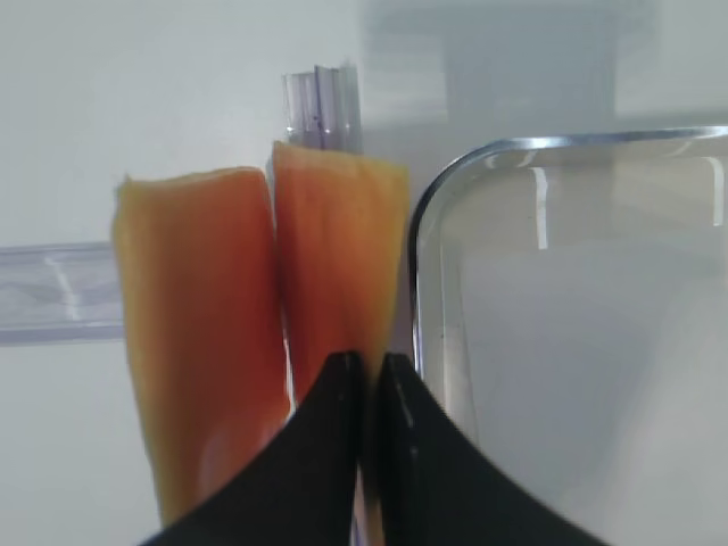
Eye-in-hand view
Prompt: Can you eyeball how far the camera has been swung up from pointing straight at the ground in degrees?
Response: About 18°

